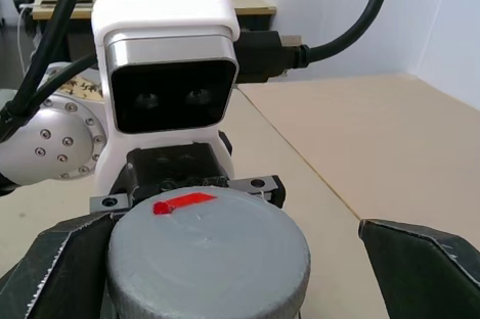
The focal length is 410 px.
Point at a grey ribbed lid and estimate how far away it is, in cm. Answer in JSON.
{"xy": [208, 248], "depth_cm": 9.2}
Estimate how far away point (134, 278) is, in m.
0.084
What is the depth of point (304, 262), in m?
0.089
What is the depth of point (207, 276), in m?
0.085
